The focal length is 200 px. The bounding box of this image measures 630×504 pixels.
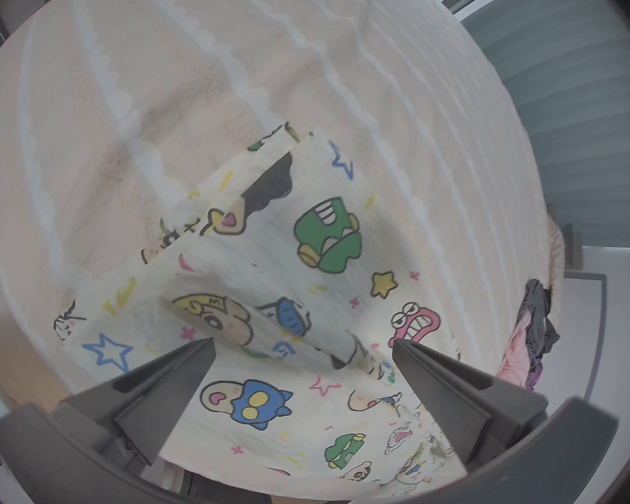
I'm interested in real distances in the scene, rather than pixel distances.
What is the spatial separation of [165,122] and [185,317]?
0.116 meters

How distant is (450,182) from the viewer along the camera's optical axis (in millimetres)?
200

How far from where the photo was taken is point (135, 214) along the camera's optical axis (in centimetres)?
8.3

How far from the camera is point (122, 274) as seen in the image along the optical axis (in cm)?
7.6

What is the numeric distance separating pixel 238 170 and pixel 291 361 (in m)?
0.119

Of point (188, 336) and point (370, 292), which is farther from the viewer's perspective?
point (370, 292)

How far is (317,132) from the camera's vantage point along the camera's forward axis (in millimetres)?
126

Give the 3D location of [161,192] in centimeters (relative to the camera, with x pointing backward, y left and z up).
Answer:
(-8.9, 8.5, 3.3)

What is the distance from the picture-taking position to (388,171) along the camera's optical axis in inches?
6.09

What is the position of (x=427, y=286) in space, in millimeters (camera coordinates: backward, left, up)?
(-177, -110, -33)

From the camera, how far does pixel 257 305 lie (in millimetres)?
99

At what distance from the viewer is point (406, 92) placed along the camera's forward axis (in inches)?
6.79

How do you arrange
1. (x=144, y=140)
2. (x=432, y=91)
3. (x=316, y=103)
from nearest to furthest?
(x=144, y=140) < (x=316, y=103) < (x=432, y=91)

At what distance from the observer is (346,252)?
132mm

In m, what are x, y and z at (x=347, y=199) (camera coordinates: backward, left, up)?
(-0.132, -0.023, 0.036)

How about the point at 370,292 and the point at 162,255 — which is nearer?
the point at 162,255

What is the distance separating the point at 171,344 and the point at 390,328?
15.6cm

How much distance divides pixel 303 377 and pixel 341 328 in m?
0.041

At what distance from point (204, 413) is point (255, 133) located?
182mm

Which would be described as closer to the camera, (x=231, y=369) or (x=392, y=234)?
(x=231, y=369)

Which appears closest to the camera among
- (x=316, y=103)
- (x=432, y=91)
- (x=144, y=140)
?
(x=144, y=140)

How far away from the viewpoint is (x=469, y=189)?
22.1 cm

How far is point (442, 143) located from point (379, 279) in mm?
191
